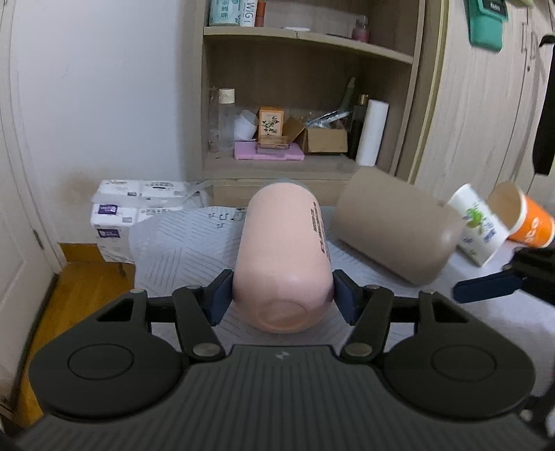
estimated width of the pink cup at 283,256:
5.3 centimeters
deeper of the pink cup at 283,256 and the wooden shelf at 305,103:
The wooden shelf
